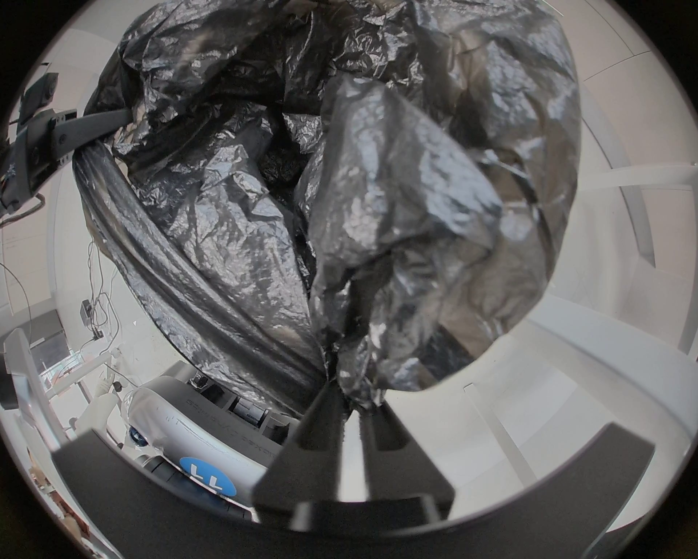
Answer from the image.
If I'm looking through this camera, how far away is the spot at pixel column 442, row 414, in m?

Depth: 0.401 m.

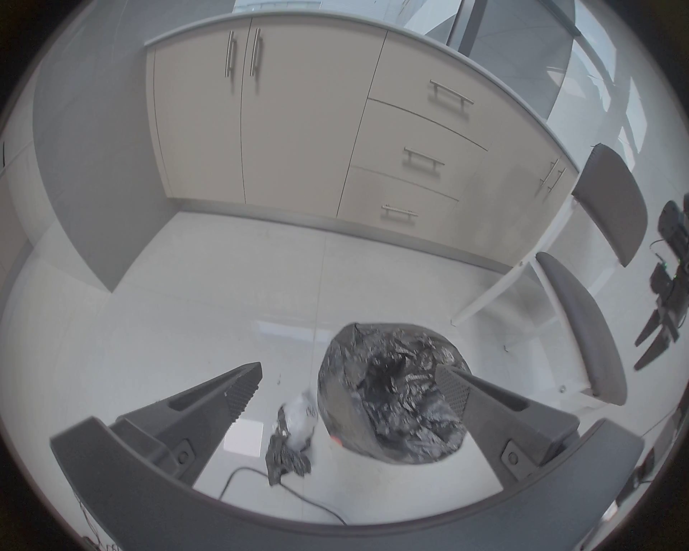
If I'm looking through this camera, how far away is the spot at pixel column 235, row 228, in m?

Depth: 0.729 m.

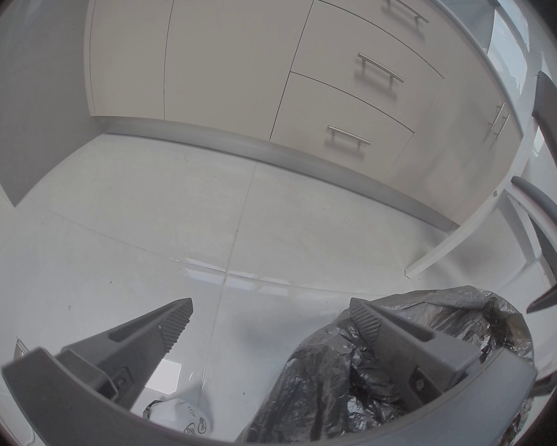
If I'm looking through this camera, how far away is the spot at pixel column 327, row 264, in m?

Depth: 0.403 m.

